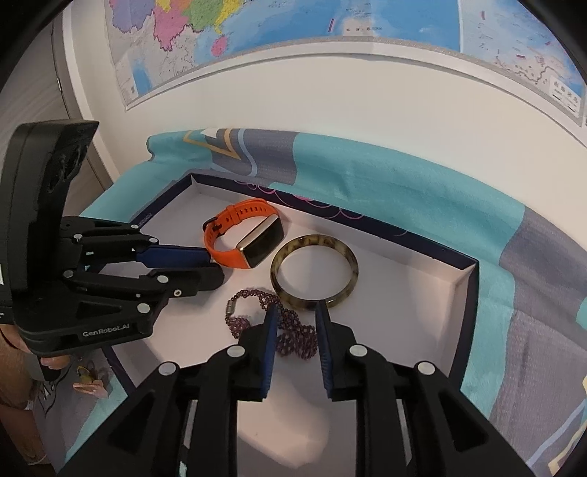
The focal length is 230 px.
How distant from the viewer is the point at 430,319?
4.92 inches

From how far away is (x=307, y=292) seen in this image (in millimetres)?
151

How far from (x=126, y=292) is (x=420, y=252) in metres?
0.182

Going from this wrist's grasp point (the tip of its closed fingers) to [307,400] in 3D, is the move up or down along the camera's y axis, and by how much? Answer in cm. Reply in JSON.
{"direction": "down", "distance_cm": 4.6}

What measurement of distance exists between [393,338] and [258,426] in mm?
96

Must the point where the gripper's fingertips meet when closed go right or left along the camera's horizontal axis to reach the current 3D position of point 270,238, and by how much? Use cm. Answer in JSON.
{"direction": "left", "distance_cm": 2.0}

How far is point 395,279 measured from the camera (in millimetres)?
147

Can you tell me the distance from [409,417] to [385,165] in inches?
7.87

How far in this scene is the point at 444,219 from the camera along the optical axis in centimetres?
18.0

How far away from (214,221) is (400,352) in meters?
0.176

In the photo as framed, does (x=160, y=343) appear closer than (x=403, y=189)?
Yes

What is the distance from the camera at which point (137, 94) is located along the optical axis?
347 millimetres

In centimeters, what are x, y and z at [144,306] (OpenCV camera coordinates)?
(-7.6, 2.7, 9.2)

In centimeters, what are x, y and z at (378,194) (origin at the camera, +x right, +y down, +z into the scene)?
(8.4, -6.0, 20.9)

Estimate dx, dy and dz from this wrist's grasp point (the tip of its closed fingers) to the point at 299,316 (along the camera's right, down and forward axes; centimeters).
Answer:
(0.2, 0.3, 0.9)

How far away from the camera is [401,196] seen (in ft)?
0.641

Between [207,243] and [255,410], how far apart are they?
0.421ft

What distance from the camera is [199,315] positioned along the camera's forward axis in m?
0.149

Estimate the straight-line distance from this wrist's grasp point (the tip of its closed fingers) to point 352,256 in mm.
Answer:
58

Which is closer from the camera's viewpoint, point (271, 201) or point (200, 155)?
point (271, 201)

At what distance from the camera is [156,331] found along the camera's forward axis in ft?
0.468

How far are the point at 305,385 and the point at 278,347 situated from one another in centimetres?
2.8

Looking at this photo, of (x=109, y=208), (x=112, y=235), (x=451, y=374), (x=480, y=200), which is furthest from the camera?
(x=109, y=208)

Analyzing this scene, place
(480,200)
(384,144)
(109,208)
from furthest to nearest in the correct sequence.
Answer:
(109,208) → (384,144) → (480,200)

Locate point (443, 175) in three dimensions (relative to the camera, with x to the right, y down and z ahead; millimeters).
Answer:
(134, -71, 163)

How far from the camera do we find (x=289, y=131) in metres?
0.238

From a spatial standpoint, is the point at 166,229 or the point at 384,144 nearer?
the point at 384,144
